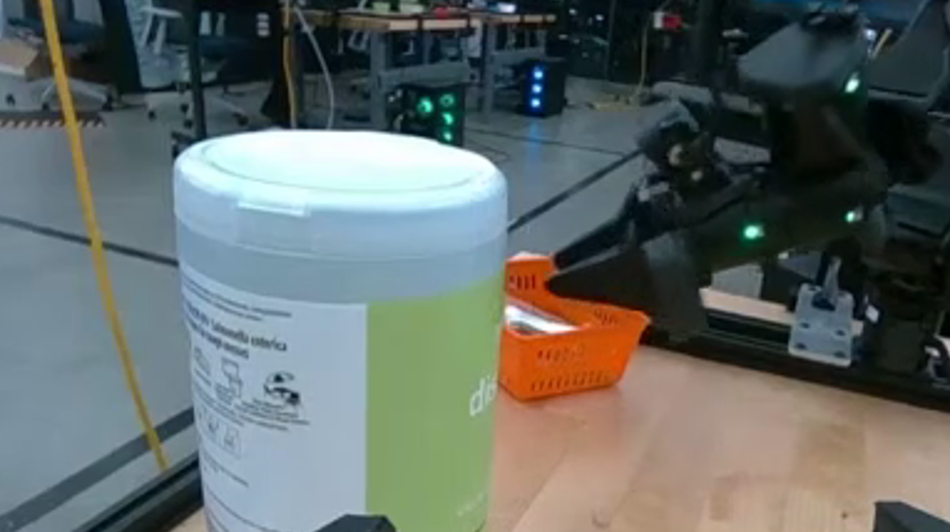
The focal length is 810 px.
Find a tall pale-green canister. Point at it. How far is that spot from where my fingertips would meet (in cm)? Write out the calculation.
Where the fingertips would meet: pixel (631, 529), depth ≈ 11.0 cm
Tall pale-green canister: pixel (339, 406), depth ≈ 24.7 cm
Forward = object depth − fingertip depth = 24.7 − 11.0 = 13.7 cm
Right of the fingertips ≈ -7.6 cm
Down from the fingertips ≈ -1.4 cm
Total distance = √(forward² + right² + down²) = √(13.7² + (-7.6)² + (-1.4)²) = 15.7 cm
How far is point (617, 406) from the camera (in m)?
0.588
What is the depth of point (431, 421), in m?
0.264
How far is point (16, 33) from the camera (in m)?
5.299
